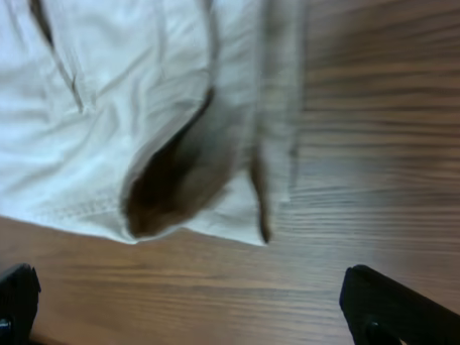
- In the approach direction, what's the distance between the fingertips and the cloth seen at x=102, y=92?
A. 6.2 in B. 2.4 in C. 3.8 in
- A
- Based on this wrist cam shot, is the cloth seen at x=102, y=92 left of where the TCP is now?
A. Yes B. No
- A
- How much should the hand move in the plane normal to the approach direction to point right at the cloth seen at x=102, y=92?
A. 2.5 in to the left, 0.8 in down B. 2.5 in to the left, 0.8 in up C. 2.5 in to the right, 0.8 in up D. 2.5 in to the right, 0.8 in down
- B
